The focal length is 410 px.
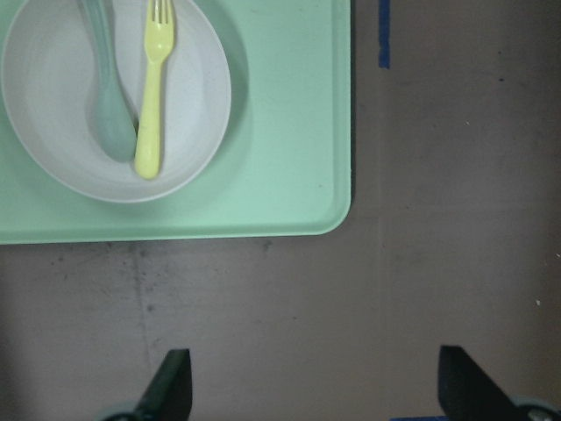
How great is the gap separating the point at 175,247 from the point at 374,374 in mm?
249

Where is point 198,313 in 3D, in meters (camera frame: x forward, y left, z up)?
(0.417, 0.085, -0.104)

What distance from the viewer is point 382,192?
39.2cm

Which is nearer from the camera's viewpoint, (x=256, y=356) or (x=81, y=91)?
(x=81, y=91)

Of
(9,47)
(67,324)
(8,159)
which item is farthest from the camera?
(67,324)

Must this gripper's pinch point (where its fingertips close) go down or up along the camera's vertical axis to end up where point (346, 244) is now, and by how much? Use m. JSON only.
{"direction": "up", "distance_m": 0.026}

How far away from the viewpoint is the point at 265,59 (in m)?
0.365

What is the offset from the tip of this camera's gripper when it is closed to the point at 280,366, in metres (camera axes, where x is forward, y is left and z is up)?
(0.271, 0.013, -0.106)

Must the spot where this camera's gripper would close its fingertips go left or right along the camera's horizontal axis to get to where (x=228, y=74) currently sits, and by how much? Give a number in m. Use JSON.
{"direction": "left", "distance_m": 0.057}

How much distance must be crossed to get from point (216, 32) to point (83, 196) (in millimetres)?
197

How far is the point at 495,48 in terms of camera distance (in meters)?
0.365

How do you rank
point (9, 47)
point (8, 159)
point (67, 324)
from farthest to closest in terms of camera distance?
point (67, 324), point (8, 159), point (9, 47)

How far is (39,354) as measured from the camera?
0.424 m

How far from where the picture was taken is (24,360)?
0.426 metres

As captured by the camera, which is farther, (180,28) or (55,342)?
(55,342)

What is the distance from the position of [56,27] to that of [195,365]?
0.348 m

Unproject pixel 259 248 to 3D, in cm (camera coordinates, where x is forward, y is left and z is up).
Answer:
(40.3, 2.2, -3.6)

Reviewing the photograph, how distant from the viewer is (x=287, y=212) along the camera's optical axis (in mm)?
394

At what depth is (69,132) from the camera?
373 mm

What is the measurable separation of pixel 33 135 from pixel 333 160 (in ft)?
0.894

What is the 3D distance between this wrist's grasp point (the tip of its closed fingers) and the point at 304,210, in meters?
0.241

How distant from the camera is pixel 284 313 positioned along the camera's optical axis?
418 millimetres

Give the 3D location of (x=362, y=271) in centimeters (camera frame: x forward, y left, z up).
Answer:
(41.0, -8.1, -6.0)

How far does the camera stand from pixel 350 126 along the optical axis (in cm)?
36.9

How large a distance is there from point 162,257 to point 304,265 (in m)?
0.141

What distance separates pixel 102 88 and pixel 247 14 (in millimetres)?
143

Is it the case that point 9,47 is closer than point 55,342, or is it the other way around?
point 9,47
